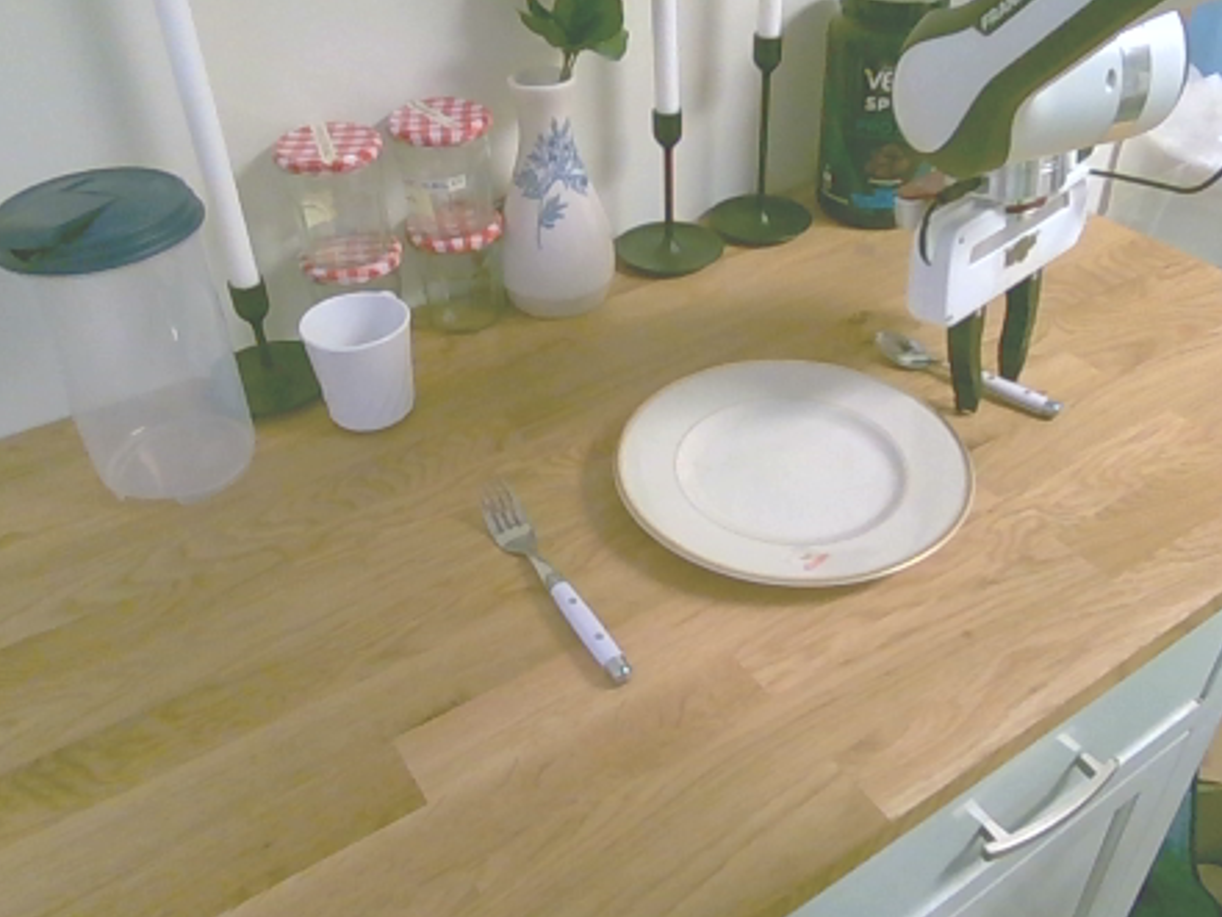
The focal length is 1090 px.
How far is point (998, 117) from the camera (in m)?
0.61
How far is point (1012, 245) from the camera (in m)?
0.80
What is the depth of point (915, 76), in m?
0.64
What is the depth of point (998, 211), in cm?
77.5
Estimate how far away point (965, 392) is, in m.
0.85
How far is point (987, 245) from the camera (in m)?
0.78
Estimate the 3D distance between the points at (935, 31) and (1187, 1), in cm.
15.0
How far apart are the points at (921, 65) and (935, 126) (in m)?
0.04
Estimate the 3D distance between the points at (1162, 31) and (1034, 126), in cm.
9.5
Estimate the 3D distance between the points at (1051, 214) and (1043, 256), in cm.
3.2
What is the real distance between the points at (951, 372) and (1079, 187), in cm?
17.3
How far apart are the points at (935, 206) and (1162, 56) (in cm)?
16.3
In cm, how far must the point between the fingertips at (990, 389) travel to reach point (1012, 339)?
4.5
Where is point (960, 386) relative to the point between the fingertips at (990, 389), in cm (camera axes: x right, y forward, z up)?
-3.5, -3.4, 0.1
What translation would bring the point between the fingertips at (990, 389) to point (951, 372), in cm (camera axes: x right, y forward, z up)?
-4.2, -3.6, 1.2
